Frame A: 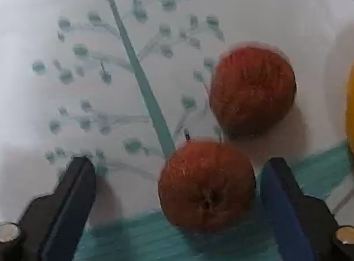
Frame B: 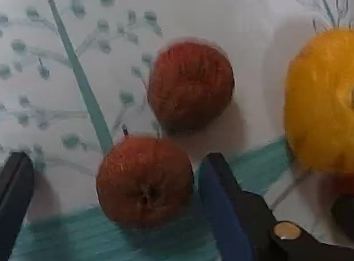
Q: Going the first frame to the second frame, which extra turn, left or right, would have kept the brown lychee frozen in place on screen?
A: Left
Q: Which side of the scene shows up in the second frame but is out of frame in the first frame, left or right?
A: Right
